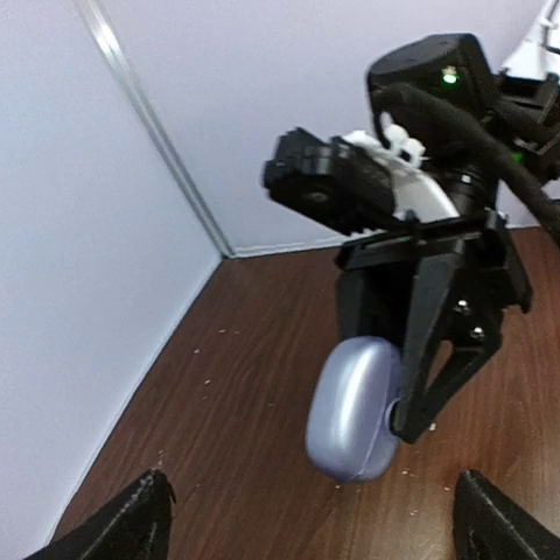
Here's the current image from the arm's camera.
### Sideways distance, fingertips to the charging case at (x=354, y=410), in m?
Right by 0.017 m.

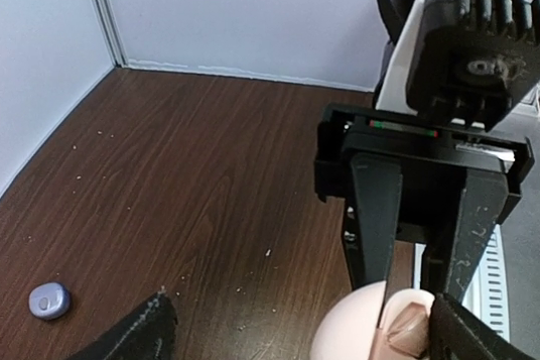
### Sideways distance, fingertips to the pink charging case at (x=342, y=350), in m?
Right by 0.011 m.

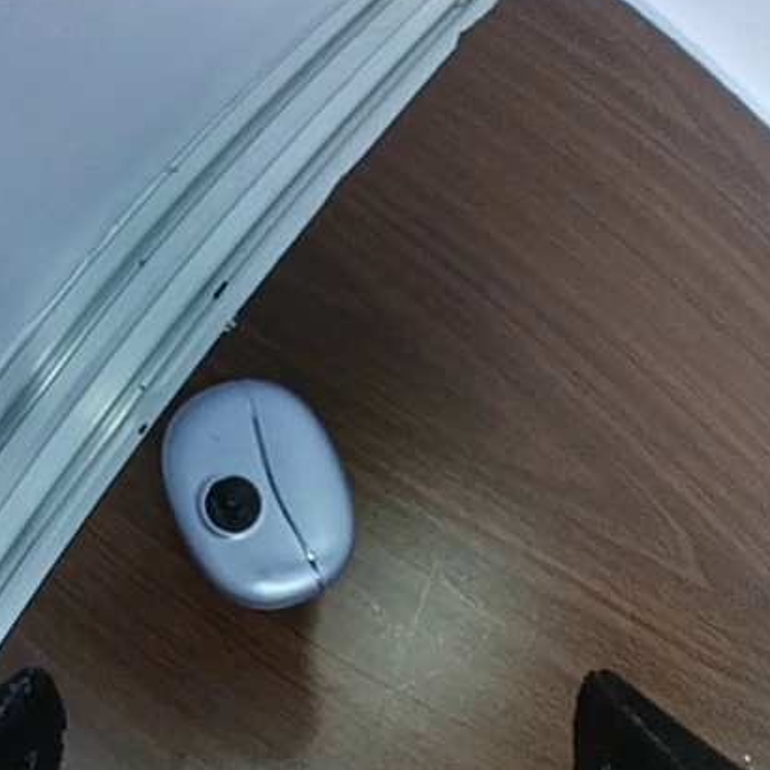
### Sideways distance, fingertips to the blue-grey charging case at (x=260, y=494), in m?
Left by 0.015 m.

